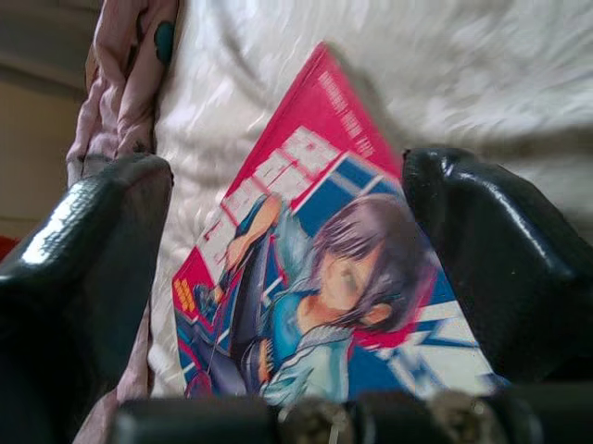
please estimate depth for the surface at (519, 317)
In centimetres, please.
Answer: 6.2 cm.
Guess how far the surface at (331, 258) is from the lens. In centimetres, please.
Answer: Around 14.0 cm.
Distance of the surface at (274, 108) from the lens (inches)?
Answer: About 7.8 in from the camera.
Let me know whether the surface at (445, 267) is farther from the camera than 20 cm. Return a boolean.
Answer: False
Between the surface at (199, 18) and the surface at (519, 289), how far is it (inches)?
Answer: Roughly 15.8 in.
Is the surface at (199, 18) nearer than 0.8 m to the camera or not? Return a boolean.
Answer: True
